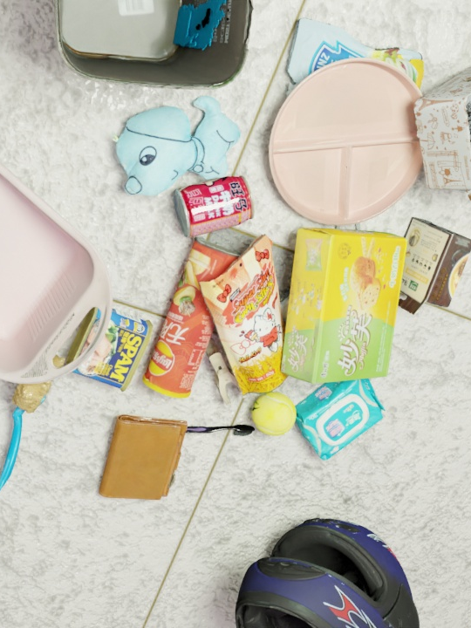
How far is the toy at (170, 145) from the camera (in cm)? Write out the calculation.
Opposite edges: (118, 161), (239, 130)
Actual span ≈ 15.9 cm
Apparent span = √((239 - 118)² + (161 - 130)²) = 125 px
Focal length ≈ 800 px
Depth = focal length · actual span / apparent span = 800 · 15.9 / 125 = 101.8 cm
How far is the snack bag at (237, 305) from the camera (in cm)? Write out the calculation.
Opposite edges: (247, 247), (270, 391)
Actual span ≈ 20.0 cm
Apparent span = √((270 - 247)² + (391 - 247)²) = 146 px
Depth = focal length · actual span / apparent span = 800 · 20.0 / 146 = 109.6 cm
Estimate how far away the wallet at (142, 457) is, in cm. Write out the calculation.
Opposite edges: (152, 418), (132, 499)
Actual span ≈ 12.0 cm
Apparent span = √((152 - 132)² + (499 - 418)²) = 83 px
Depth = focal length · actual span / apparent span = 800 · 12.0 / 83 = 115.7 cm
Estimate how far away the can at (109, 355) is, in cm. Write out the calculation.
Opposite edges: (136, 314), (101, 382)
Actual span ≈ 10.3 cm
Apparent span = √((136 - 101)² + (382 - 314)²) = 76 px
Depth = focal length · actual span / apparent span = 800 · 10.3 / 76 = 108.4 cm
